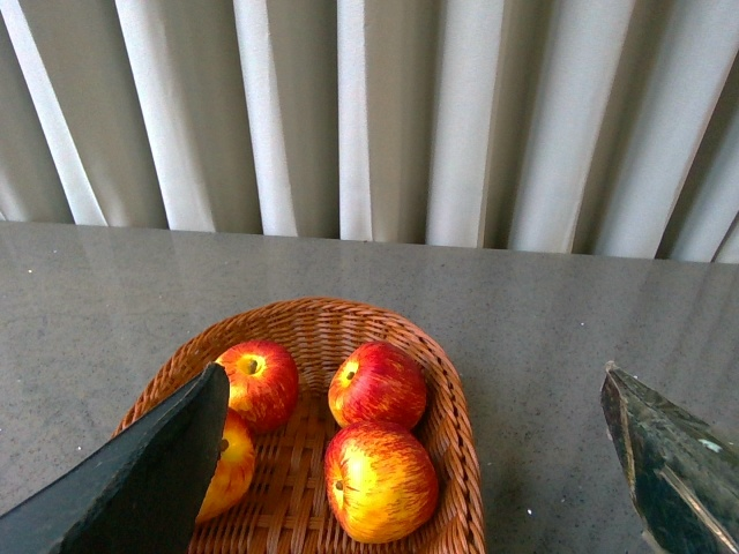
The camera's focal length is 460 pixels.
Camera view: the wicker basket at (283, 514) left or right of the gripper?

left

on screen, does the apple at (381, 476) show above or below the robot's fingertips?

below

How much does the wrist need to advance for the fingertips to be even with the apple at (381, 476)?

about 0.096 meters

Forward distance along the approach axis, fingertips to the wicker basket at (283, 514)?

about 0.115 meters

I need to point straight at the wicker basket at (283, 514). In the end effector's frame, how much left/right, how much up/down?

left by 0.067 meters, down by 0.224 meters

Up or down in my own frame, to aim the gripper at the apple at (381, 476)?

down

